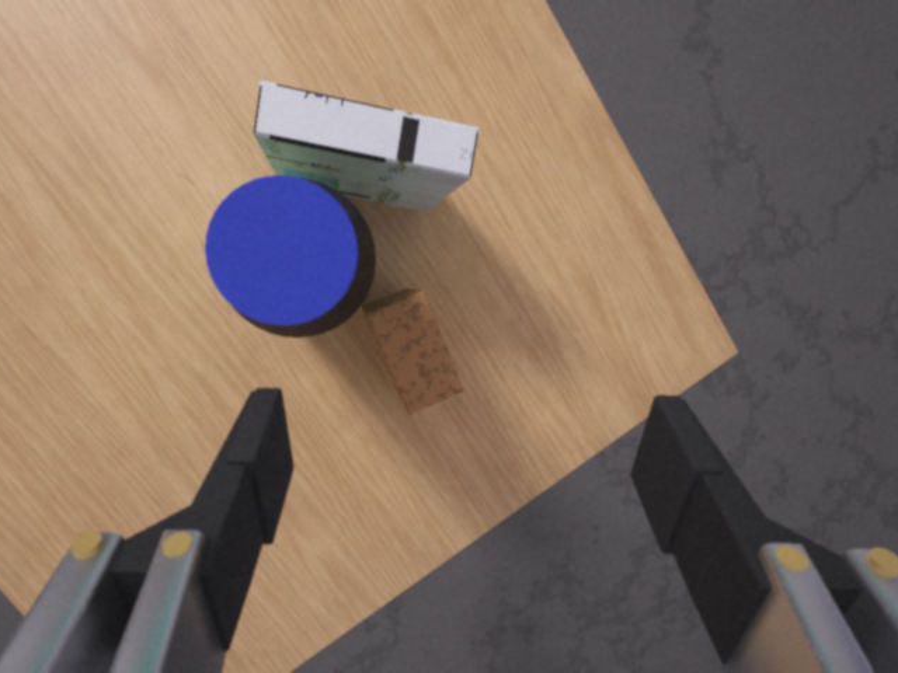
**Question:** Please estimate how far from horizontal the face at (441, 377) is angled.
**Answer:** ~0 degrees

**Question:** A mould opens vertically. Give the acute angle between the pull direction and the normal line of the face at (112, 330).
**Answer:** ~0 degrees

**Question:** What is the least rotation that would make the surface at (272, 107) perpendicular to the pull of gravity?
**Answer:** ~0 degrees

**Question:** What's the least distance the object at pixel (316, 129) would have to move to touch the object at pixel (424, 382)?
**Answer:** ~3 centimetres

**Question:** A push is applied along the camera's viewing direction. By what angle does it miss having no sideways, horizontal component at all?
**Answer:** ~13 degrees

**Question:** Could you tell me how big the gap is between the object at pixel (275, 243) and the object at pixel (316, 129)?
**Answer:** ~1 centimetre

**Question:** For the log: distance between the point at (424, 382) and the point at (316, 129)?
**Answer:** ~9 centimetres

